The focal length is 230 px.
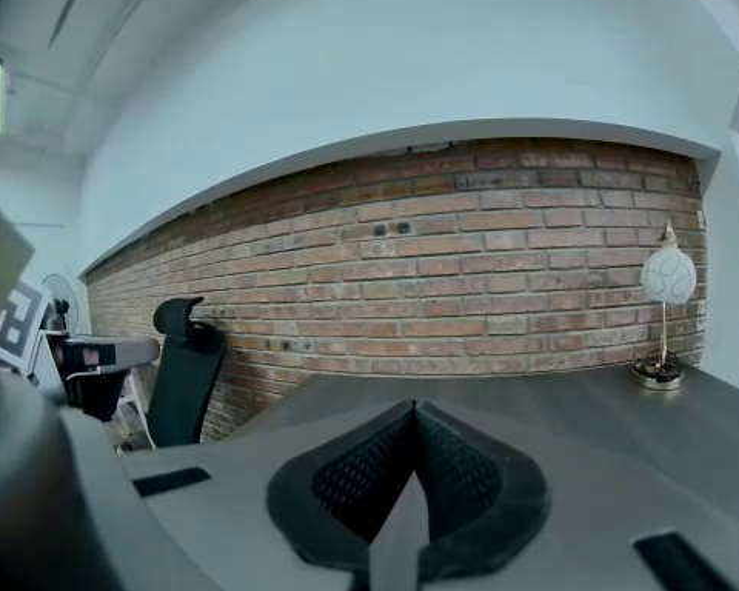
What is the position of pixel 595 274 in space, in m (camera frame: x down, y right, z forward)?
(-0.057, 0.603, 0.449)

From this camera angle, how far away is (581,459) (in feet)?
0.735

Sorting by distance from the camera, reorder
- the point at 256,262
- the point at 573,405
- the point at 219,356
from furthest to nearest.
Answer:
the point at 256,262, the point at 219,356, the point at 573,405

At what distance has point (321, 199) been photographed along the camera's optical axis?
72.6 centimetres

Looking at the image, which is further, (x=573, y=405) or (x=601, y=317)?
(x=601, y=317)

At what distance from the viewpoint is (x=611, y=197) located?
405 mm

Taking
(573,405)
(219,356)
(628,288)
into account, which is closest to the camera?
(573,405)

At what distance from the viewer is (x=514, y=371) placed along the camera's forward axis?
55.5 centimetres

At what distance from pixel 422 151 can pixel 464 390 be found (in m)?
0.675

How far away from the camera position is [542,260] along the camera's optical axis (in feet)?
1.657

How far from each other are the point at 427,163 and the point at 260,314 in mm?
762

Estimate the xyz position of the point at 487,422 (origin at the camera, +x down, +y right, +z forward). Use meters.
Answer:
(0.260, 0.227, 0.394)

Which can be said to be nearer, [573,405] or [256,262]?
[573,405]

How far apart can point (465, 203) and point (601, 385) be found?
0.602m

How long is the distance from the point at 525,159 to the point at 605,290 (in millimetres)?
436

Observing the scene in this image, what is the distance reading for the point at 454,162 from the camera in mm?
566

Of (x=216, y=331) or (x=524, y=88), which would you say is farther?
(x=216, y=331)

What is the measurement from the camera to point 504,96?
38.5 cm

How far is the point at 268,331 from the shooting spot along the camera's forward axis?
0.851 meters

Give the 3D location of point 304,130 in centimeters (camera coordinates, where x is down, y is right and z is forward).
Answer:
(-45.8, -20.0, 58.0)

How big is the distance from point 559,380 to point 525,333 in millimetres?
161

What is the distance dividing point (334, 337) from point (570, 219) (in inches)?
30.80

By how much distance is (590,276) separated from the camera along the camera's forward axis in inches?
17.91
